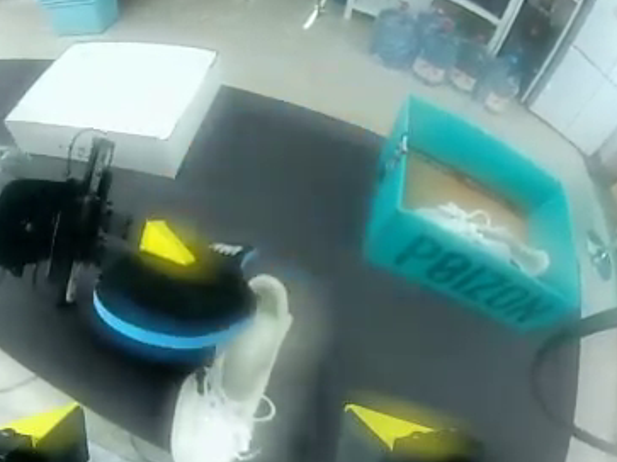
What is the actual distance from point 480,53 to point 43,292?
2692 mm

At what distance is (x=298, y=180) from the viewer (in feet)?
2.183

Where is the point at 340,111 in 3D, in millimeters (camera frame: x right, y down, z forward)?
(206, -676, 1964)

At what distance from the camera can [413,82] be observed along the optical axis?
228.6cm

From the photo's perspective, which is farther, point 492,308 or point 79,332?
point 492,308

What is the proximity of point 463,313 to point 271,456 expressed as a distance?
1.360 feet

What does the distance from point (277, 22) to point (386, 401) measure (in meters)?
2.626

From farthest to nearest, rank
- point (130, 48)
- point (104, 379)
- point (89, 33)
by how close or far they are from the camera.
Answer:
point (89, 33), point (130, 48), point (104, 379)

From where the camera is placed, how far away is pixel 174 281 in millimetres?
210

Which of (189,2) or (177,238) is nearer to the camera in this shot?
(177,238)

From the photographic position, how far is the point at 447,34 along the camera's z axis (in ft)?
6.696

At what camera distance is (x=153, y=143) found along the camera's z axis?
1.788ft

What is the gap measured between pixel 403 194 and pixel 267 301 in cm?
37.9

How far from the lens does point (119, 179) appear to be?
23.42 inches

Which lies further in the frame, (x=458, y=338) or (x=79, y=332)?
(x=458, y=338)

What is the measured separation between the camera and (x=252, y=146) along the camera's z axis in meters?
0.685

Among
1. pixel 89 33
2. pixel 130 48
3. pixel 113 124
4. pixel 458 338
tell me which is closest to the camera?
pixel 113 124

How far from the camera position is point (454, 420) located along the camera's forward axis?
513 mm

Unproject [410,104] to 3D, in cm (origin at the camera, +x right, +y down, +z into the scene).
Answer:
(20.6, -24.4, 64.9)

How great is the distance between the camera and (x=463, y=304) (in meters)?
0.618

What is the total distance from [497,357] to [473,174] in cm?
37.7

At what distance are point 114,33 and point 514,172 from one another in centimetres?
261.4

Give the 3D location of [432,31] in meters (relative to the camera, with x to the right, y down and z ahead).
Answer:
(0.884, -1.302, 2.001)
